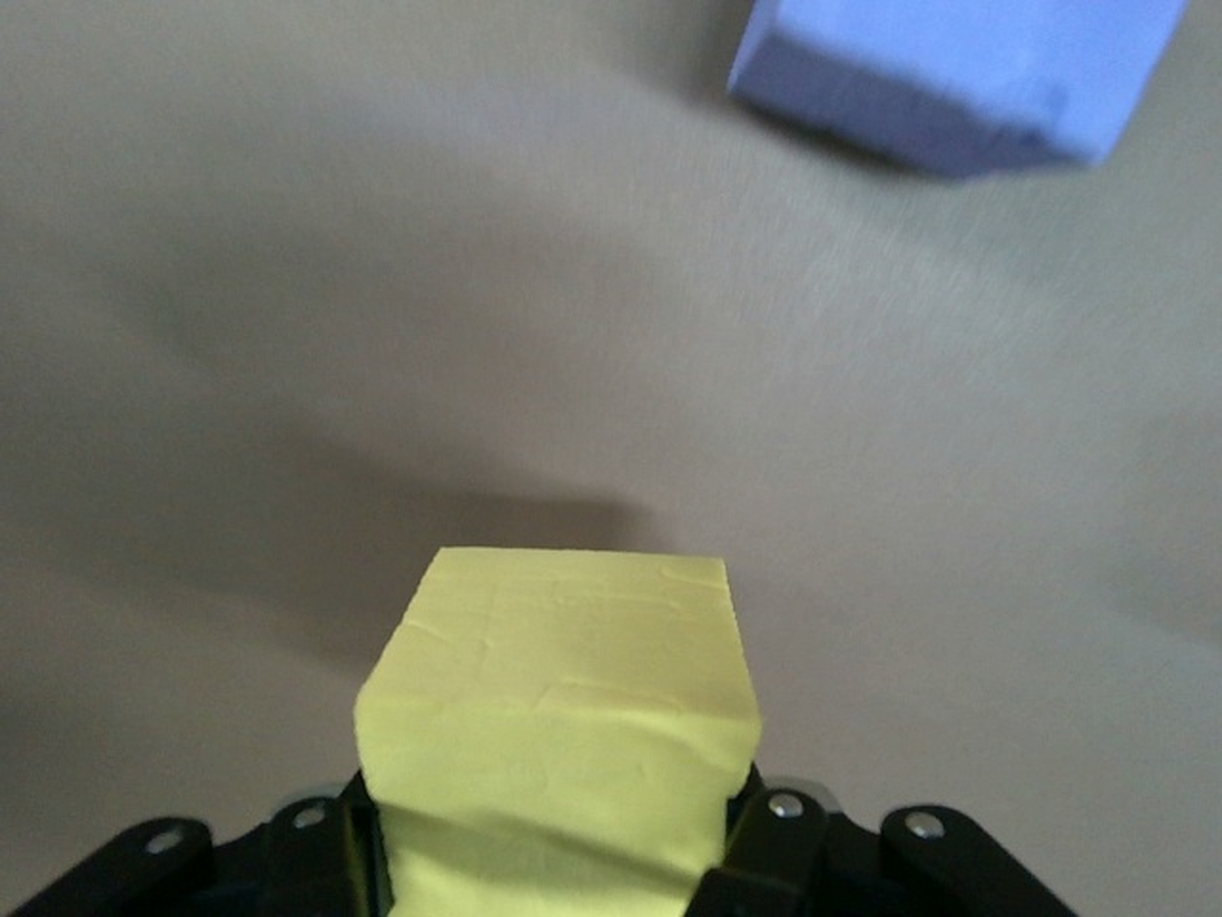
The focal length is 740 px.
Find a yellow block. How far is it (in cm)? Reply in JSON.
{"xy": [558, 715], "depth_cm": 11.0}
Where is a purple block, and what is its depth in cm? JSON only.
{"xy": [957, 86], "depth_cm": 12.1}
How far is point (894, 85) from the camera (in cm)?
12.4
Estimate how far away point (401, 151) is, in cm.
17.6
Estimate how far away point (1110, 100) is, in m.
0.121
